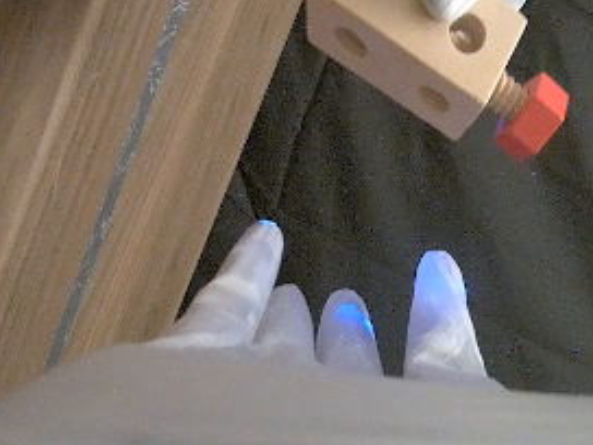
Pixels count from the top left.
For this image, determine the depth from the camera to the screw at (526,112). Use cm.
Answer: 14.7 cm
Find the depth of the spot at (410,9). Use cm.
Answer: 14.3 cm
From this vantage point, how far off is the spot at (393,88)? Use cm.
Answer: 16.0 cm
